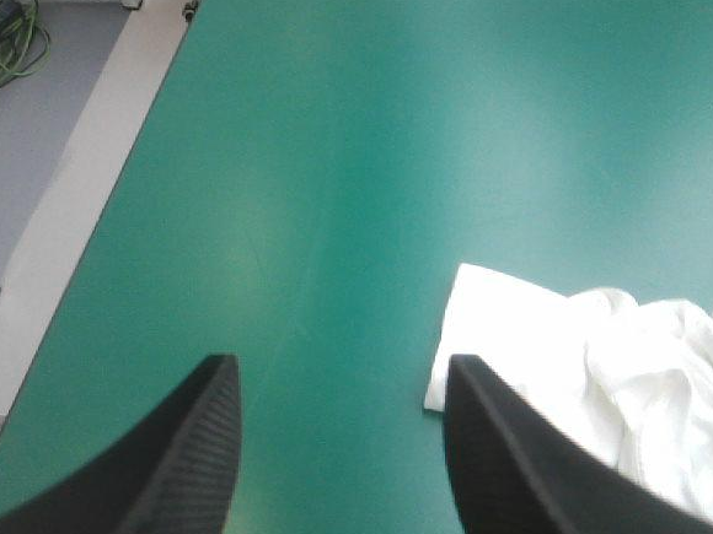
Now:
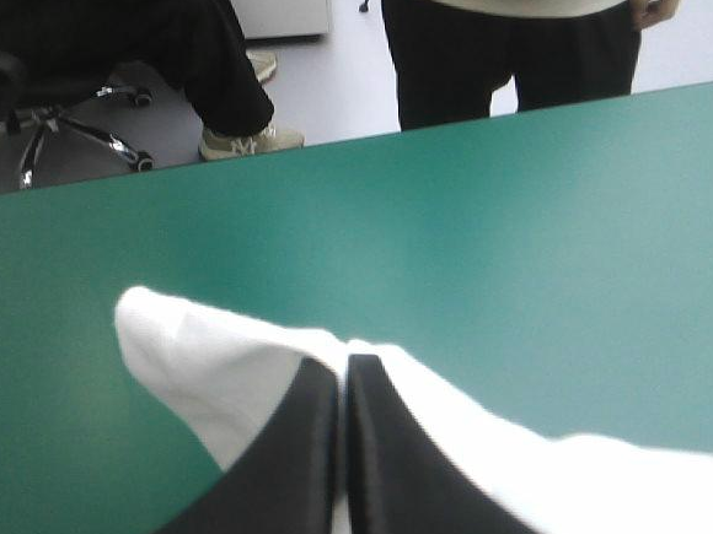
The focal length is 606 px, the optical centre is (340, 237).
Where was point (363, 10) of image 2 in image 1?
out of view
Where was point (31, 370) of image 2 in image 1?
[250, 82]
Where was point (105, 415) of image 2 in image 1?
[301, 120]
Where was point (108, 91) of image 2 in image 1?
out of view
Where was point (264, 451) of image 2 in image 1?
on the gripper
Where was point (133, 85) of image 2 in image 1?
out of view
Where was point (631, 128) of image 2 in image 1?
out of view
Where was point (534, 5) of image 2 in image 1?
out of view
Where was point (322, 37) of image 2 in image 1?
out of view
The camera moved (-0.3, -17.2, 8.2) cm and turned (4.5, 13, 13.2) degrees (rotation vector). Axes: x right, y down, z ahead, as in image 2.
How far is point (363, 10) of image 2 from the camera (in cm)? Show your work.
Match in image 1: out of view, so can't triangulate
Depth: about 219.7 cm
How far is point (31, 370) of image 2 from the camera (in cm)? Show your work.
Match in image 1: (250, 82)
Lens distortion: small
Corrected for the turn = (250, 82) rotated by (-4.5, -13, -13.2) degrees = (76, 165)
Shift in y = 165 - 370 = -205 px
Pixels from centre = 165 - 237 = -72 px
Depth = (focal length * move down - pixels from centre * move ahead) / shift = (606 * (-17.2) - (-72) * 8.2) / (-205) = (-10423.2 - (-590.4)) / (-205) = -9832.8 / (-205) = 48.0 cm
